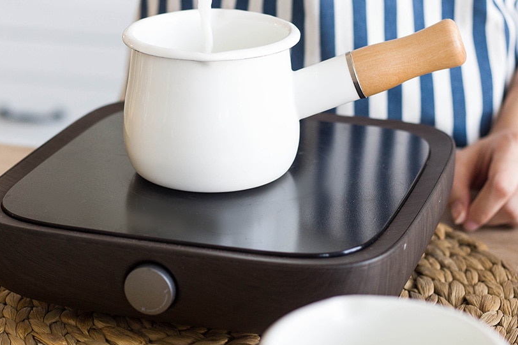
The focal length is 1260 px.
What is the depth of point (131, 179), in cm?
79.6
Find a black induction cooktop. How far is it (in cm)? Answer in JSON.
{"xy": [216, 237], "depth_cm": 71.2}
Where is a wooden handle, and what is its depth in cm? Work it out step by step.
Location: (409, 57)
Edge pixels: (356, 74), (460, 39)
Span in the image = √((460 − 356)² + (74 − 39)²) = 110 px
Real span ≈ 6.9 cm
Distance = focal length × real span ÷ span in the image = 1260 × 6.9 ÷ 110 = 79.0 cm
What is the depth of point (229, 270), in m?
0.69
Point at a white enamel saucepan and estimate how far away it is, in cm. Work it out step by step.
Location: (248, 93)
Edge pixels: (125, 121), (462, 47)
Span in the image = √((462 − 125)² + (121 − 47)²) = 345 px
Real span ≈ 21.1 cm
Distance = focal length × real span ÷ span in the image = 1260 × 21.1 ÷ 345 = 77.1 cm
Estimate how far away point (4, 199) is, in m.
0.76
